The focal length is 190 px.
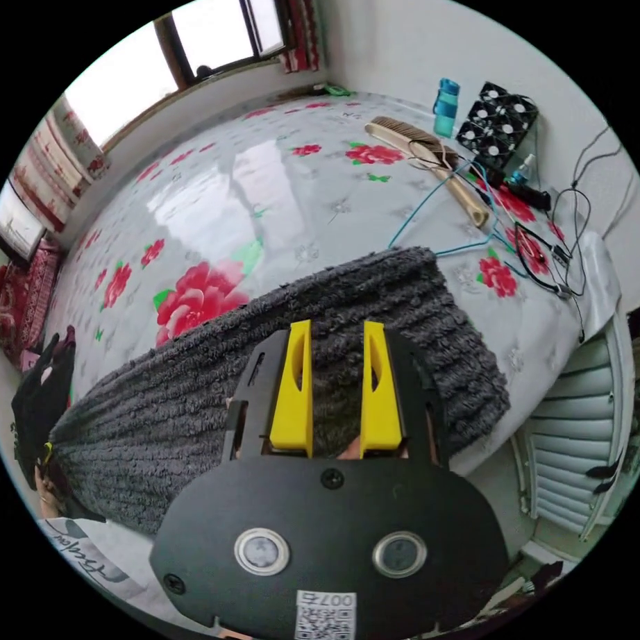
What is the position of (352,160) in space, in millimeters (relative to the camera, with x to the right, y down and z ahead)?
(84, -428, 420)

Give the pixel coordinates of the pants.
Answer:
(200,384)

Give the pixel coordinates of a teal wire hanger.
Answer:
(436, 196)

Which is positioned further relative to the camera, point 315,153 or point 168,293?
point 315,153

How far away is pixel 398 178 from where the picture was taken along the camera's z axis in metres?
0.38

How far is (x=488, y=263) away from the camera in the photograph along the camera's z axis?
0.903ft

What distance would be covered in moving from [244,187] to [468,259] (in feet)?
1.76

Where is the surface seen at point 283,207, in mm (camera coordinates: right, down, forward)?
(-78, -236, 369)

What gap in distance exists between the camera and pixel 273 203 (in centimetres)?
37.9

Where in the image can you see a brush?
(421,144)

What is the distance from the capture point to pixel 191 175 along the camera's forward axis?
1.728 feet

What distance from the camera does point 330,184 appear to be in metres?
0.38

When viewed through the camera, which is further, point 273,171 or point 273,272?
point 273,171

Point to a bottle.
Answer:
(446,98)

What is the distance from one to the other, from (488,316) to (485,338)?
0.04 m

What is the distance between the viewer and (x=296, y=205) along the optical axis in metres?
0.37

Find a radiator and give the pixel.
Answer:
[575, 432]

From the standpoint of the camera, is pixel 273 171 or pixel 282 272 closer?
pixel 282 272

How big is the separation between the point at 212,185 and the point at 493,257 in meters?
0.74

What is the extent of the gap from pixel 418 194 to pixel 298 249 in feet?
1.00

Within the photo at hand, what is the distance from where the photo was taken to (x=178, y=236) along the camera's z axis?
0.39 meters

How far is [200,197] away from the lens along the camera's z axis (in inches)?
17.35
